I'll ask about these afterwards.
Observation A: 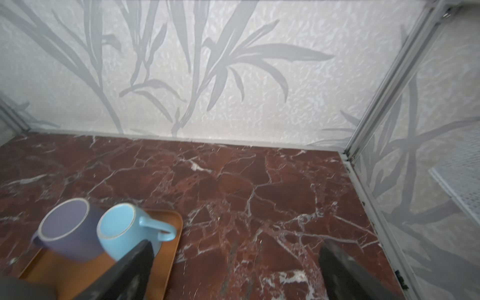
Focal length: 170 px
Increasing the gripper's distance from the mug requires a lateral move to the right.
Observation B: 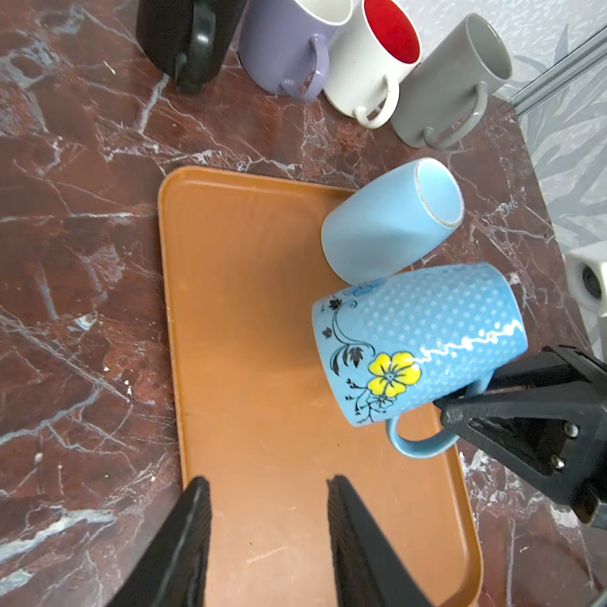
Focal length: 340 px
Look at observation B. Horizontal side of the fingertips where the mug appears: right
